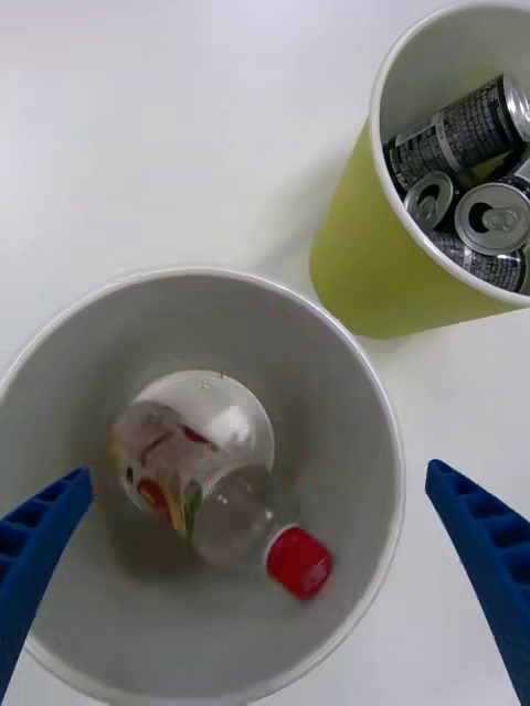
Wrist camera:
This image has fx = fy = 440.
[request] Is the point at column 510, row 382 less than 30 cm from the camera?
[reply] no
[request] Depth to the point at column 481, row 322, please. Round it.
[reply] About 50 cm.
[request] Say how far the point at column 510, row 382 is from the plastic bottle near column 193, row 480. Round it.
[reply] Best guess: 40 cm.
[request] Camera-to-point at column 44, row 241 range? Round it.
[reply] Its depth is about 42 cm.
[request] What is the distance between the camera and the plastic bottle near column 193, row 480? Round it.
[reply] 27 cm.
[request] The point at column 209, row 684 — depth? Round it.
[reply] Close to 20 cm.
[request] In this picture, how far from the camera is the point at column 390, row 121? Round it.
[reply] It's 35 cm away.
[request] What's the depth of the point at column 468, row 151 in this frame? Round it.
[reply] 33 cm.
